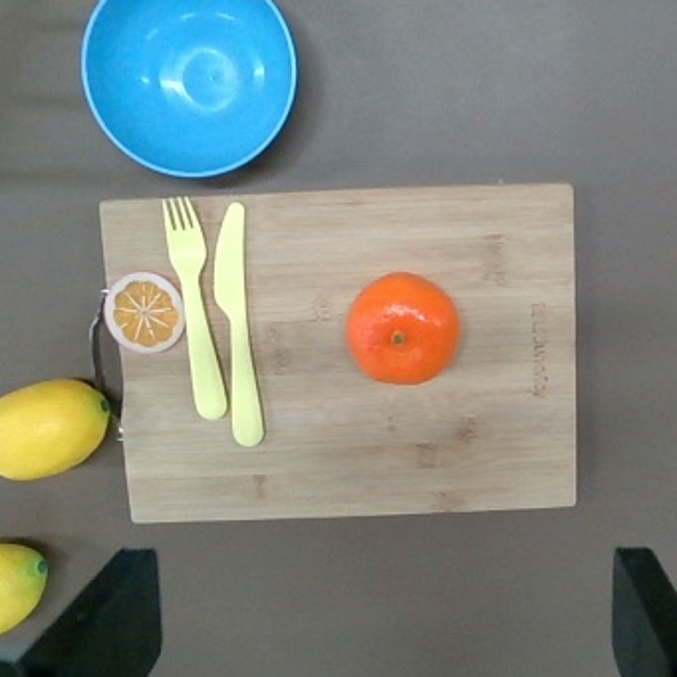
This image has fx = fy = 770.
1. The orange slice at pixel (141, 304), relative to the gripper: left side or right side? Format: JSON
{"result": "left"}
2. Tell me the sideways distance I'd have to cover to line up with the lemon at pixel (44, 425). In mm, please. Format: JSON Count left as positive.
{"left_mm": 254}
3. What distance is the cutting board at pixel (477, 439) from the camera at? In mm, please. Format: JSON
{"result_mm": 559}
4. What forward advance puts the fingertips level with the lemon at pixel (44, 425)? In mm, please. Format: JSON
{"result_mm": 345}
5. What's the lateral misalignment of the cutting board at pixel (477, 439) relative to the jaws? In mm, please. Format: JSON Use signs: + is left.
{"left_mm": -39}
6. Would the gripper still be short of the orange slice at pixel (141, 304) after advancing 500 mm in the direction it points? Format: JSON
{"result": false}
